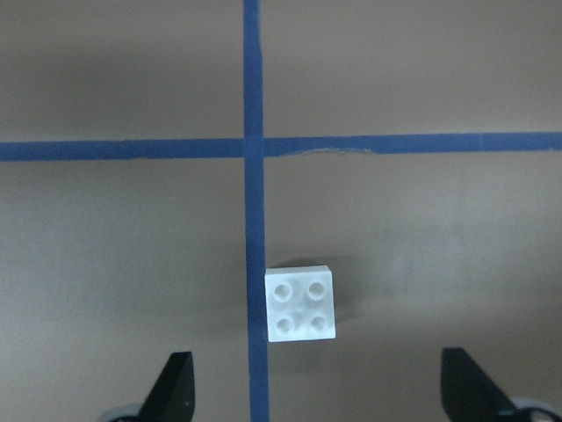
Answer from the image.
Q1. For a two-finger grasp, how wide is the white block at pixel column 299, row 294 in cm? Leave out the unit.
A1. 3.2

Q2. How far into the scene is the white block at pixel column 299, row 294, counting from the camera in cm? Leave out the unit.
A2. 19.6

